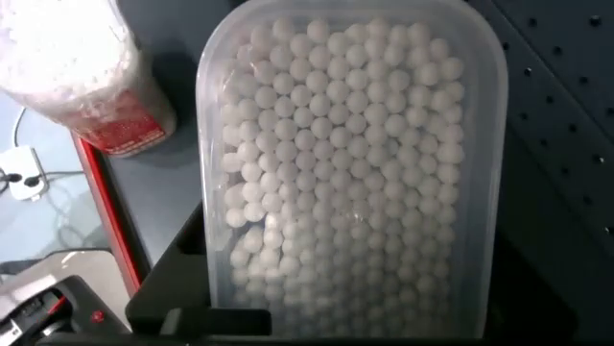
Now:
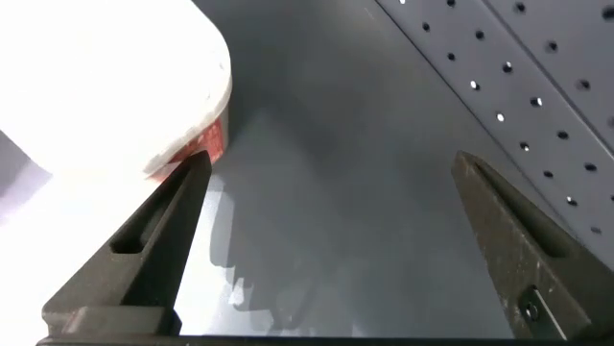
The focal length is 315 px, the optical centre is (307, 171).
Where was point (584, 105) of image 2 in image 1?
out of view
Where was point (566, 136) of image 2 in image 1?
out of view
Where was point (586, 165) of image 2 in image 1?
out of view
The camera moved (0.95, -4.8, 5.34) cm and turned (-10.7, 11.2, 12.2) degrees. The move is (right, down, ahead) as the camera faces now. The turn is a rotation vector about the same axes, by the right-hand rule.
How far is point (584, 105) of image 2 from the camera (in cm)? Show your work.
Same point in image 1: out of view, so can't triangulate
Estimated depth ~ 15.8 cm
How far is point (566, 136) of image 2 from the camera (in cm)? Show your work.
Same point in image 1: out of view, so can't triangulate
Estimated depth ~ 17.9 cm
